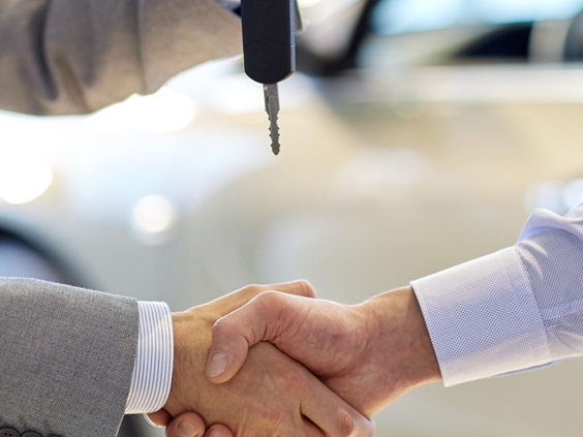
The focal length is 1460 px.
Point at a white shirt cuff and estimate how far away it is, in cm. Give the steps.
Position in the image: (483, 318)
Edge pixels: (447, 270), (520, 369)
Span in the image = sqrt((520 - 447)**2 + (369 - 270)**2) = 123 px
Physical span ~ 8.0 cm
Depth = focal length * physical span / span in the image = 1460 * 8.0 / 123 = 95.0 cm
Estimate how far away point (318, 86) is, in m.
1.289
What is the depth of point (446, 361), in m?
0.955
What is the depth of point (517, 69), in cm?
128.7
